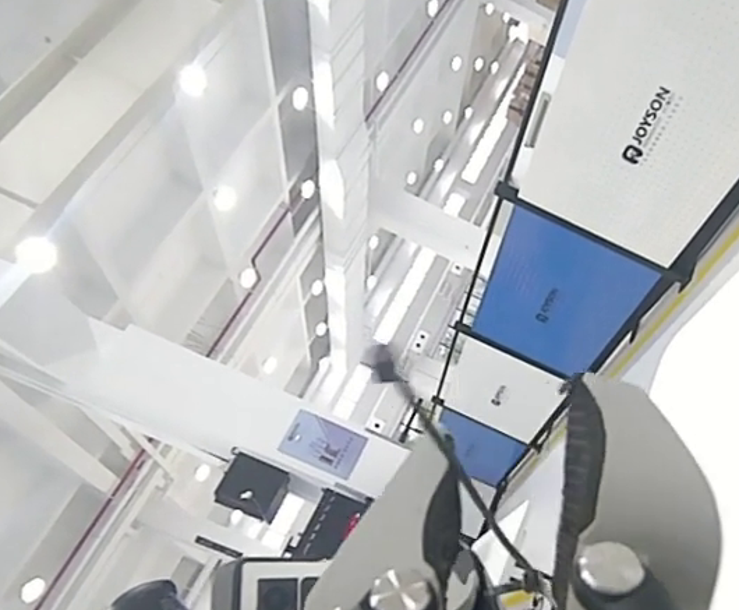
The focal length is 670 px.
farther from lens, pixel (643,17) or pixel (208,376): pixel (208,376)
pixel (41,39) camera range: 7.2 m
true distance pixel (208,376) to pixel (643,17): 4.9 m
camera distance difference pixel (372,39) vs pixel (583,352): 5.2 m
